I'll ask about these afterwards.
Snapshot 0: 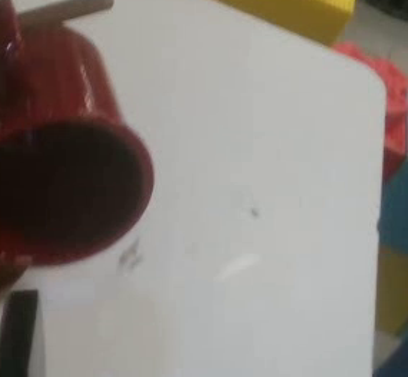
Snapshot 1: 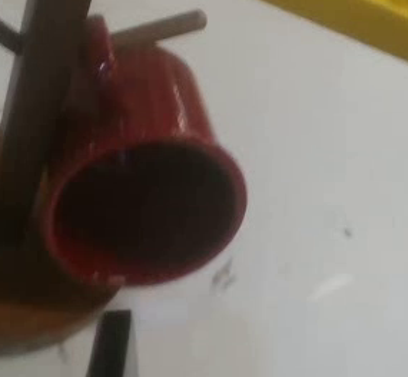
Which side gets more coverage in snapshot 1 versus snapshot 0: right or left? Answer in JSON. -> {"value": "left"}
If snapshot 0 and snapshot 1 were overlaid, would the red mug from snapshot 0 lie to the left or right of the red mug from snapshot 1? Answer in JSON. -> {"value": "left"}
